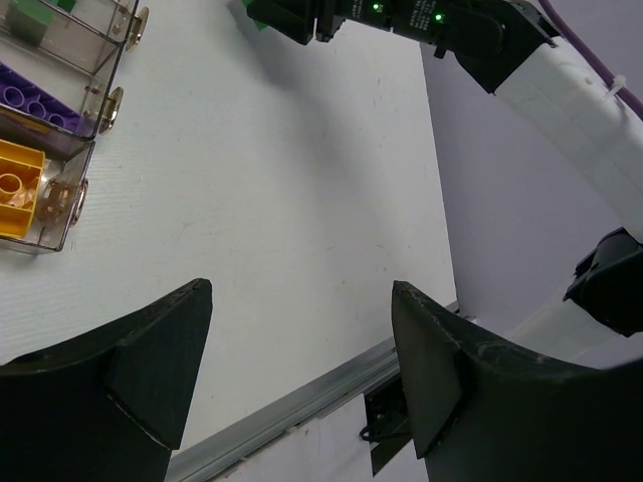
1. Tell which is farther away: the surface at (126,183) or the surface at (273,144). Answer in a sentence.
The surface at (273,144) is more distant.
2. Judge whether the surface at (164,66) lies more than 24in away from the camera. (Y/N)
N
3. The surface at (555,77) is how far from the camera? Answer in a sentence.
It's roughly 12.3in from the lens.
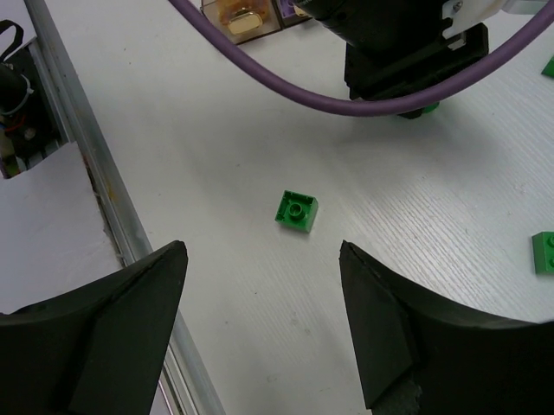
4. Tell which is farther away: the surface at (101,58) or the surface at (86,309). Answer in a sentence.
The surface at (101,58) is more distant.
5. Judge whether the surface at (57,166) lies more than 8in away from the camera. (Y/N)
Y
6. The surface at (484,150) is how far from the camera? Answer in a sentence.
It's roughly 12.2in from the lens.
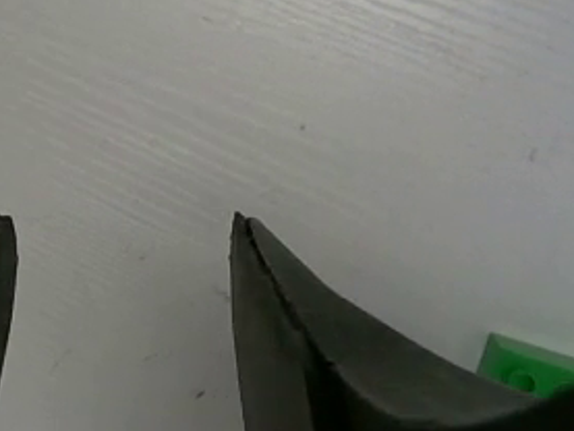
7. Judge whether the surface at (255,15) lies more than 5in away from the camera. (Y/N)
Y
8. The surface at (558,168) is how far from the camera? Answer in a sentence.
It's roughly 11.1in from the lens.
